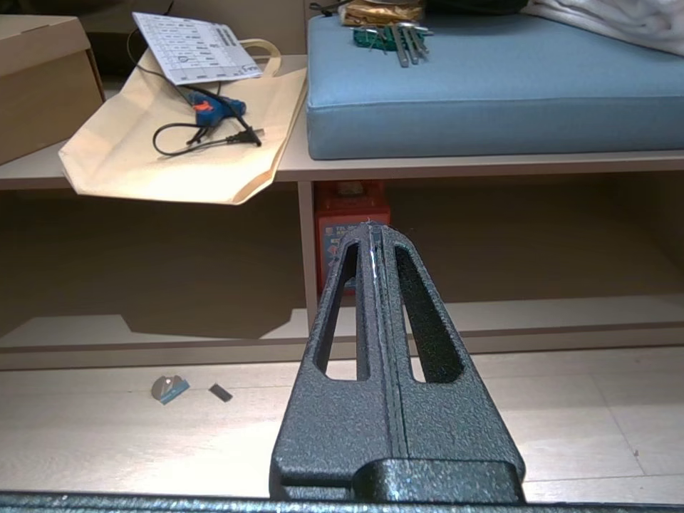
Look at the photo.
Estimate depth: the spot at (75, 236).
around 104.5 centimetres

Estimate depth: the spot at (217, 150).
around 65.6 centimetres

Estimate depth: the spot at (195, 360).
around 86.8 centimetres

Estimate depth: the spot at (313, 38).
around 77.6 centimetres

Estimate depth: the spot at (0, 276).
around 96.3 centimetres

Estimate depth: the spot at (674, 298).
around 93.4 centimetres

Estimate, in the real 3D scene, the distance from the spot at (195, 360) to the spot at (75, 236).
around 44.9 centimetres

